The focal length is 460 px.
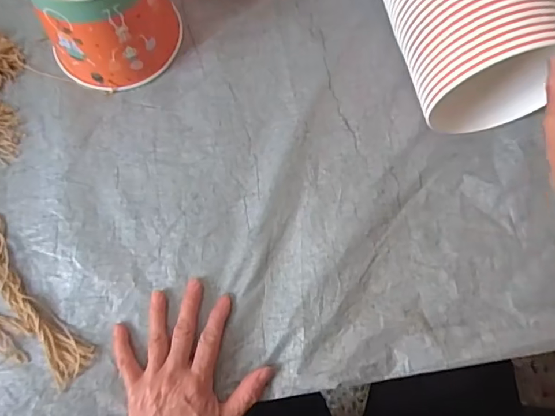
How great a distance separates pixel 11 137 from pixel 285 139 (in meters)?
0.330

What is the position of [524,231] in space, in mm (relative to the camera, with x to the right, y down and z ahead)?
(277, 26, 514)

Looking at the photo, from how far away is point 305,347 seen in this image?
473mm

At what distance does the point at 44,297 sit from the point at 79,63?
10.84 inches

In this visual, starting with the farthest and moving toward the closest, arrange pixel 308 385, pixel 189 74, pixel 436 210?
pixel 189 74 → pixel 436 210 → pixel 308 385

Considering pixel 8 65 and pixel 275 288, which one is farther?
pixel 8 65

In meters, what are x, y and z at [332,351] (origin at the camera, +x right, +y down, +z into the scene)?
(0.056, 0.145, 0.474)

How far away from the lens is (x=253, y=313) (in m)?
0.492

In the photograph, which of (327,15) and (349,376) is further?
(327,15)

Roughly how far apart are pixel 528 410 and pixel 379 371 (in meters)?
0.794

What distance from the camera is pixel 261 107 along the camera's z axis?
0.563 metres

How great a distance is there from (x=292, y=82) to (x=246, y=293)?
267 millimetres

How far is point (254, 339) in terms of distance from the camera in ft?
1.585

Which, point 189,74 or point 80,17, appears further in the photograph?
point 189,74

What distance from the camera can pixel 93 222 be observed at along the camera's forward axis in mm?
523

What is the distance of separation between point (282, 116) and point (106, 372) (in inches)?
13.41

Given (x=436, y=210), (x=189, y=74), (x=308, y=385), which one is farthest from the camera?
(x=189, y=74)

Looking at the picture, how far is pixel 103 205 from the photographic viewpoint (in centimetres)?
53.1

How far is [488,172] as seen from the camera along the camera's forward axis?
1.744 feet

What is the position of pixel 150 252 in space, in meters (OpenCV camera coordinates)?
(-0.141, 0.048, 0.514)

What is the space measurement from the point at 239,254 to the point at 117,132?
0.709 ft

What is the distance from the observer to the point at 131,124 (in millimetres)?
562

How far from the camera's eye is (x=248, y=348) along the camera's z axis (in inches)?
18.98
